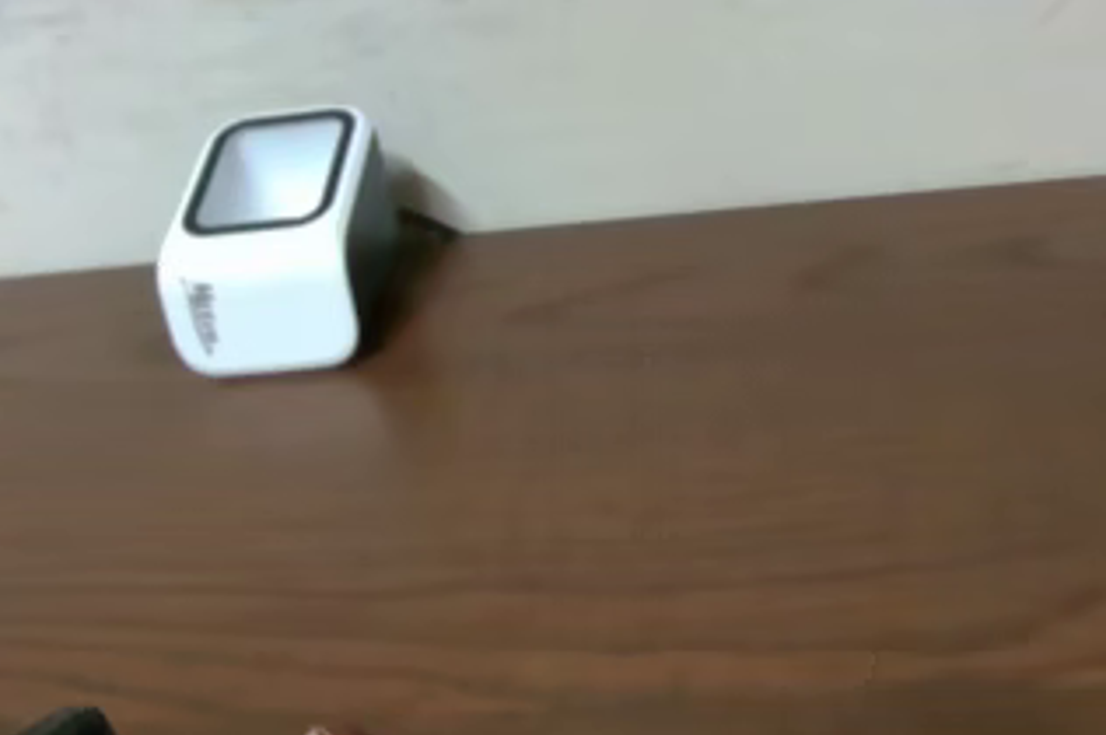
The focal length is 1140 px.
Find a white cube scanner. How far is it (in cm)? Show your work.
Position in the image: (278, 257)
Edge pixels: (162, 254), (395, 230)
Span in pixels = √((395 - 162)² + (254 - 230)²) = 234 px
Physical span ≈ 10.3 cm
Depth = focal length · physical span / span in pixels = 1140 · 10.3 / 234 = 50.2 cm
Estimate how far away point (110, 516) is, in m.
0.43
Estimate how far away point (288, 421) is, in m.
0.47
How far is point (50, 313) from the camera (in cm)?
60.0
